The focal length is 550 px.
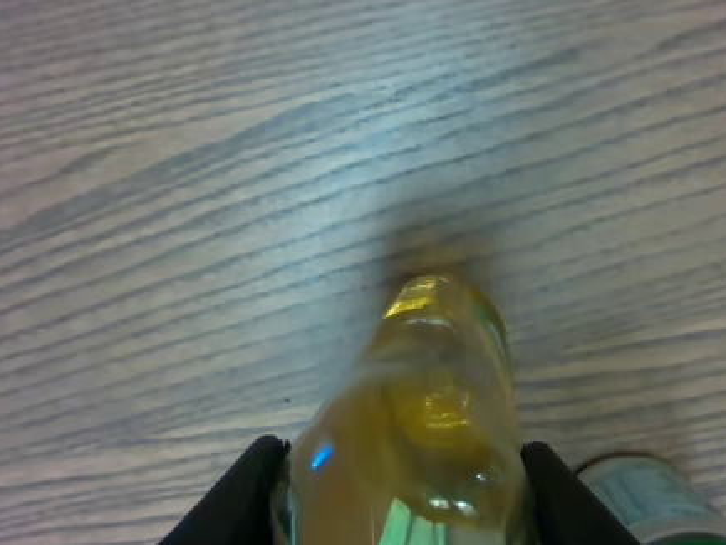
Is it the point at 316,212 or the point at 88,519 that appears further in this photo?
the point at 88,519

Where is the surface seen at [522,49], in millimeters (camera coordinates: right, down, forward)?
(62, -86, 204)

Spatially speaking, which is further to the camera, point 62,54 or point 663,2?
point 62,54

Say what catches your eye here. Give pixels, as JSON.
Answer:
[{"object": "yellow bottle", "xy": [430, 396]}]

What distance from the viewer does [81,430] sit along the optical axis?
24.1cm

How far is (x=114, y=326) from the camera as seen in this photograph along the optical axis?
23.4cm

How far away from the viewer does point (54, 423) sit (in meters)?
0.242

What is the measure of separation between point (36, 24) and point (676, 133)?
25.3 cm

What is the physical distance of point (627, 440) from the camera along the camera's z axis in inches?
8.56

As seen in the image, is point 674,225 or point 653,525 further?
point 674,225

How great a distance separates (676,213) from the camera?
0.672 feet

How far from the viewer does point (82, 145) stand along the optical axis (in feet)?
0.743

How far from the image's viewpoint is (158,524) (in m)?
0.243

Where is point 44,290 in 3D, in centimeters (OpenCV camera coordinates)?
(-12.9, 0.8, 23.5)

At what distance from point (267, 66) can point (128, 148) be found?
6.4cm

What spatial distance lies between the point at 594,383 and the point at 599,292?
38 mm

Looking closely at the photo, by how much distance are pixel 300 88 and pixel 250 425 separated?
13.9 centimetres

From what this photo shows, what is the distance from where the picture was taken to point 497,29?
8.03 inches
